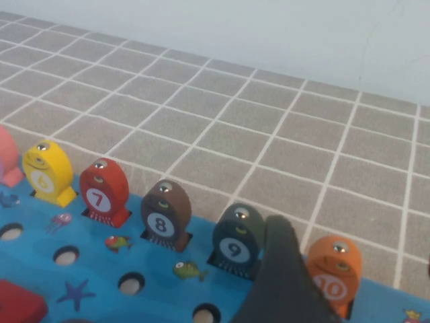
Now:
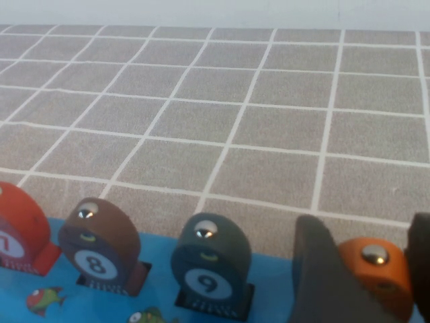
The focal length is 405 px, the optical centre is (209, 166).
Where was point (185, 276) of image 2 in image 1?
[219, 242]
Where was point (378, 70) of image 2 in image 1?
[381, 130]
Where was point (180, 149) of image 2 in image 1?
[219, 160]
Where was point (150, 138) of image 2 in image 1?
[197, 147]
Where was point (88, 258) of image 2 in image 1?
[157, 219]
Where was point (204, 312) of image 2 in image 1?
[226, 271]
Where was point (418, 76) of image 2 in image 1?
[411, 141]
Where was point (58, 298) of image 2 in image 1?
[127, 244]
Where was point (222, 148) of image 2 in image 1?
[250, 165]
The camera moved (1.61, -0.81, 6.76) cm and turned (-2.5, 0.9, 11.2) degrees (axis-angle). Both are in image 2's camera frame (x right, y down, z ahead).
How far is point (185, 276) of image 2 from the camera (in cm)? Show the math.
Match in image 1: (219, 242)
Lens distortion: small
Corrected for the turn = (219, 242) rotated by (2.5, -0.9, -11.2) degrees = (225, 221)
Shift in y = 221 - 276 = -55 px
Pixels from centre = 221 - 166 = 55 px
Depth = (focal length * move down - pixels from centre * move ahead) / shift = (405 * (-0.81) - 55 * 6.76) / (-55) = (-328.05 - 371.8) / (-55) = -699.85 / (-55) = 12.7 cm
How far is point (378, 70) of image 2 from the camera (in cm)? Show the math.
Match in image 1: (381, 130)
Lens distortion: small
Corrected for the turn = (381, 130) rotated by (2.5, -0.9, -11.2) degrees = (363, 80)
Shift in x = 363 - 378 = -15 px
Pixels from centre = 363 - 209 = 154 px
Depth = (focal length * move right - pixels from centre * move ahead) / shift = (405 * 1.61 - 154 * 6.76) / (-15) = (652.05 - 1041.04) / (-15) = -388.99 / (-15) = 25.9 cm
